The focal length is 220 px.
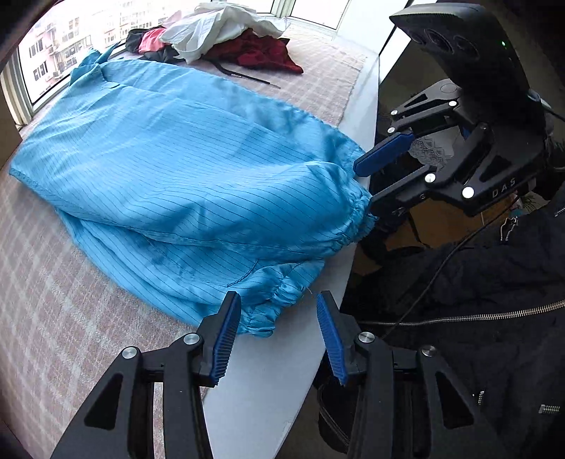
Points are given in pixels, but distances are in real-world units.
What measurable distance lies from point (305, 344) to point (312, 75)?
1.722 ft

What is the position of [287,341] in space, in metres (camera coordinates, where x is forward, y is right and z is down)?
(0.172, 0.007, 0.088)

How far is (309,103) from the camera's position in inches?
13.02

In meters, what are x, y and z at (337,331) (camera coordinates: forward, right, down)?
(0.084, 0.025, 0.039)

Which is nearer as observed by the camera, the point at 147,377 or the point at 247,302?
the point at 147,377

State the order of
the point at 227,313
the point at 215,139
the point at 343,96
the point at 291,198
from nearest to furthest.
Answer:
the point at 227,313 < the point at 291,198 < the point at 215,139 < the point at 343,96

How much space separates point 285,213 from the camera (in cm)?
14.2

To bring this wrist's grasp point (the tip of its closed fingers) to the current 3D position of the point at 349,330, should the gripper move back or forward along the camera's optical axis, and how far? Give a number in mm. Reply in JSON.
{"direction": "back", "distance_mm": 47}

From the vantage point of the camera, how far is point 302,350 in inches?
6.74

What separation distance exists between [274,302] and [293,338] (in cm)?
4.8

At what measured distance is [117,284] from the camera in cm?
15.5

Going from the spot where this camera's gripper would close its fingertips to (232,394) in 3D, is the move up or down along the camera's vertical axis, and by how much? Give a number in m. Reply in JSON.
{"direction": "down", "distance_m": 0.094}

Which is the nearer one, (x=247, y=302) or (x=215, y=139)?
(x=247, y=302)

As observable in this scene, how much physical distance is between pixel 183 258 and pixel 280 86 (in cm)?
36.2

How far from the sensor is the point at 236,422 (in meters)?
0.132

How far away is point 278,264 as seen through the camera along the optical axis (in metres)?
0.159

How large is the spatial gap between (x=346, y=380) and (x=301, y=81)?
0.487 m

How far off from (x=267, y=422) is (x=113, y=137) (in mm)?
345

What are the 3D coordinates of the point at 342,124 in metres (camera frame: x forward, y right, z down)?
(0.328, 0.111, -0.199)

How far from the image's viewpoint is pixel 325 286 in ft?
0.652

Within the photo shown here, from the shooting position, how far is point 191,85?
24.4 cm

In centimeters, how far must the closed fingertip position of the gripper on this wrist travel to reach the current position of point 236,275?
3.9

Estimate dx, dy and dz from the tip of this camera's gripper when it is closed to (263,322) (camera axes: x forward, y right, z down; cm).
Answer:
(1.7, -1.1, 2.6)

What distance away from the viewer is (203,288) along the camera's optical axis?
14.4cm

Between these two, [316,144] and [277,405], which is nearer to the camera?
[277,405]

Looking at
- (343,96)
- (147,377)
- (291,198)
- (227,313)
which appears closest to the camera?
(147,377)

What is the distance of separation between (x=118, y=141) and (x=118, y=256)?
14.6cm
